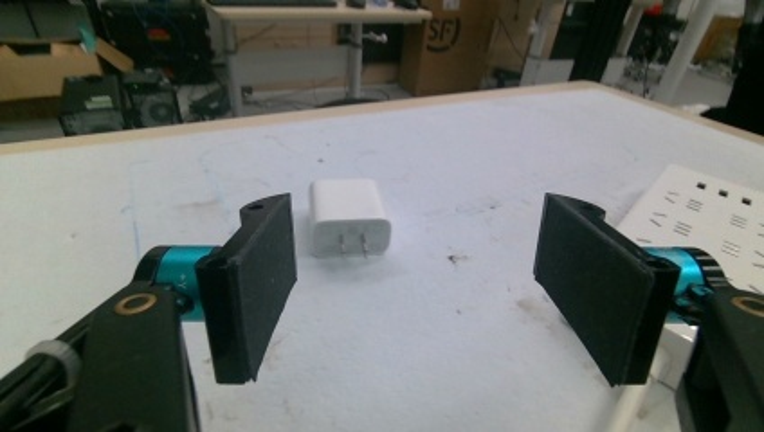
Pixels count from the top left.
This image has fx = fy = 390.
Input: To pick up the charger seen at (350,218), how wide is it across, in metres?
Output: About 0.044 m
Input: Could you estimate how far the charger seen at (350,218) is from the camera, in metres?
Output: About 0.228 m
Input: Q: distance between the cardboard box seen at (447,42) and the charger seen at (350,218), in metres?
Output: About 2.639 m
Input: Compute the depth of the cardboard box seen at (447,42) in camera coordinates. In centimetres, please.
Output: About 256.3 cm
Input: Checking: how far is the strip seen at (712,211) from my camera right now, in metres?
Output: About 0.267 m
